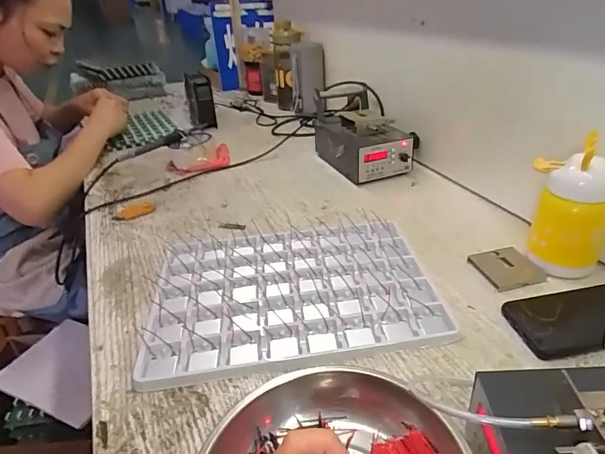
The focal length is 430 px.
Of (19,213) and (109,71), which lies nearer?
(19,213)

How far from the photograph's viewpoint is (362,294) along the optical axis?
0.480 meters

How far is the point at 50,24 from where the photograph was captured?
830 mm

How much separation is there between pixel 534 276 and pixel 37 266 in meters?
0.940

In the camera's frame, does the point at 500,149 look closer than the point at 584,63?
No

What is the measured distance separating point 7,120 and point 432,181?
2.694ft

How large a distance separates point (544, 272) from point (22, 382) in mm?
901

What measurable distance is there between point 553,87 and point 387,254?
327 millimetres

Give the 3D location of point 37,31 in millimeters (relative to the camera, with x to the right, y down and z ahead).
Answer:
(-479, -354, 820)

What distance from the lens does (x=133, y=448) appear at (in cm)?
35.2

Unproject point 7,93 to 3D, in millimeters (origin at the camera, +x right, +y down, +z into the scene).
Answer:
(-602, -275, 931)

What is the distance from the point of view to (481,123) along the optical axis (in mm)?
690

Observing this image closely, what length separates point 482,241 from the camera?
551 mm

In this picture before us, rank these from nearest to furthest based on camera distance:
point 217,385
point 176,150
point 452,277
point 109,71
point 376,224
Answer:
1. point 217,385
2. point 452,277
3. point 376,224
4. point 176,150
5. point 109,71

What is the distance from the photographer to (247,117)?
110.3 centimetres

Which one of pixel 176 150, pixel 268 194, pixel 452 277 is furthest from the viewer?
pixel 176 150

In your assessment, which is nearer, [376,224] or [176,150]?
[376,224]

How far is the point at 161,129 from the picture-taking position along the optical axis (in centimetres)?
101.7

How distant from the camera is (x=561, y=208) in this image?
46.2 centimetres

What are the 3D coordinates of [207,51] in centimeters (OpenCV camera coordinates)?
(-29.7, -55.1, 137.9)

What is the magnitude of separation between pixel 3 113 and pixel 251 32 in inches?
26.52

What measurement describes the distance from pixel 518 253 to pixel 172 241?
453 mm

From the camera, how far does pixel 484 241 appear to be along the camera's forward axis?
551mm
